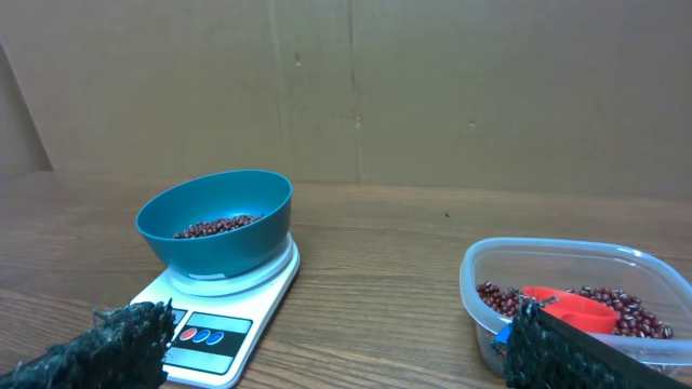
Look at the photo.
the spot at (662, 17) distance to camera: 44.2 centimeters
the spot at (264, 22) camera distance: 59.0 centimeters
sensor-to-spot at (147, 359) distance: 8.3 centimeters
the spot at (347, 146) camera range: 63.4 centimeters
